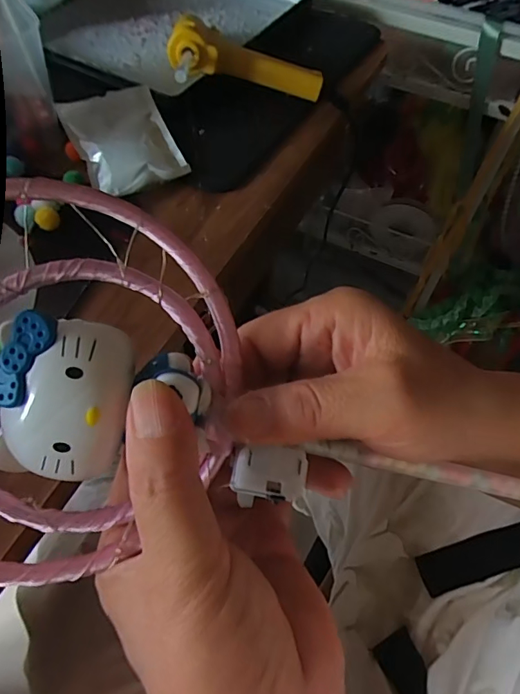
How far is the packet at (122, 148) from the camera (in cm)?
35.7
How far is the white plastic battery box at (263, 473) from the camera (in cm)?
16.9
